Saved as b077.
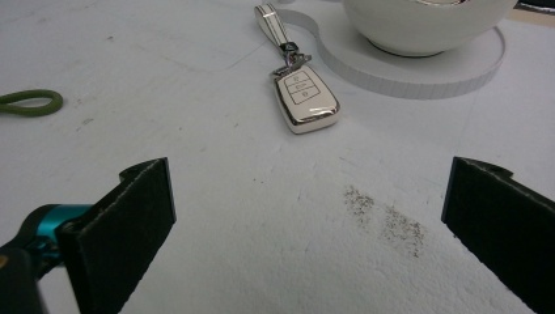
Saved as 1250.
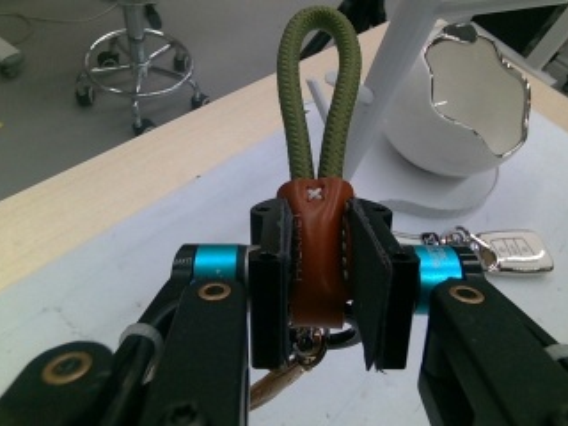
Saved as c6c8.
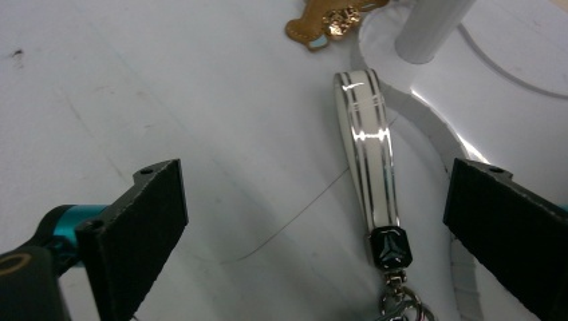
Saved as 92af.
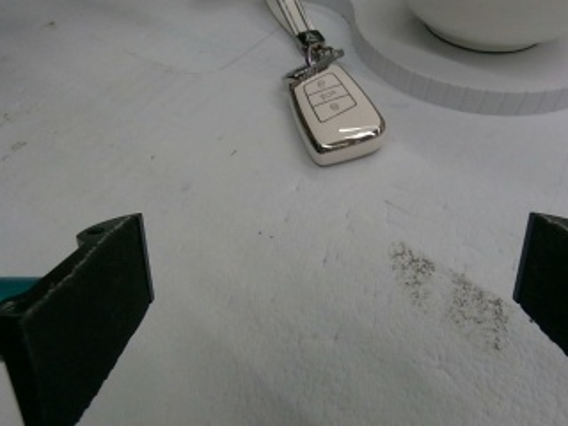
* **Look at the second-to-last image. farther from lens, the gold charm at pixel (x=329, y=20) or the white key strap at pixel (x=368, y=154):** The gold charm.
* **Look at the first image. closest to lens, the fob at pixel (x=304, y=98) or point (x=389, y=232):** Point (x=389, y=232).
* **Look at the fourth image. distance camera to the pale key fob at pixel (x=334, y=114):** 20 centimetres.
